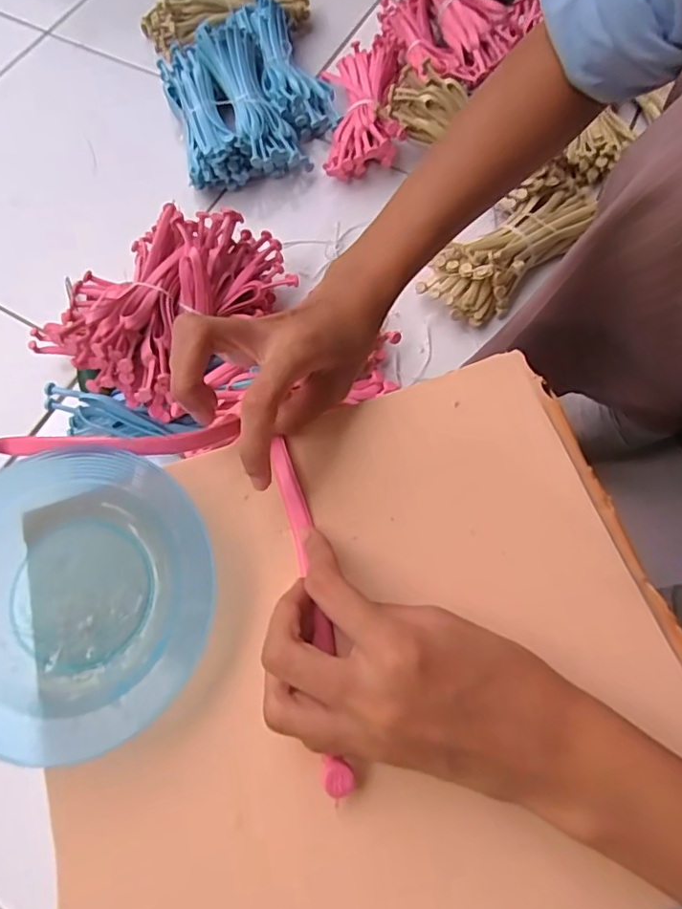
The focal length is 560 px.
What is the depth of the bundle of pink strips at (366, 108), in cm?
70.3
